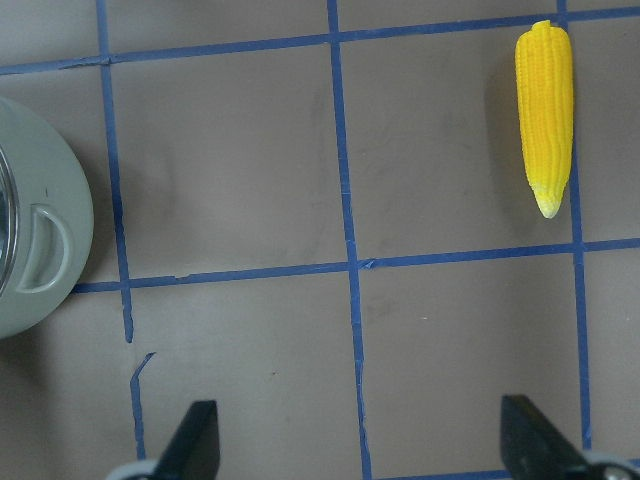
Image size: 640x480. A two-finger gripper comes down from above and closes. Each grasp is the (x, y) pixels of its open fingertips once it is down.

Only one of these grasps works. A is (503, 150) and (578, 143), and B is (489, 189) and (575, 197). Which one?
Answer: A

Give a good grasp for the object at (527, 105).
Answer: [[499, 120], [578, 114]]

